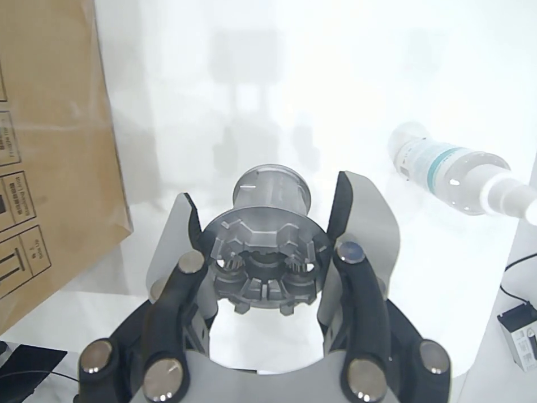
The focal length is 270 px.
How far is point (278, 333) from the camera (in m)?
0.317
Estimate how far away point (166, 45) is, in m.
0.248
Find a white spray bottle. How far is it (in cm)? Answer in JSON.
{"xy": [456, 177], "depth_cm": 16.8}
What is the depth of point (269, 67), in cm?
24.6
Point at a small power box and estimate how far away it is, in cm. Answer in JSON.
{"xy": [527, 336], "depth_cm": 86.5}
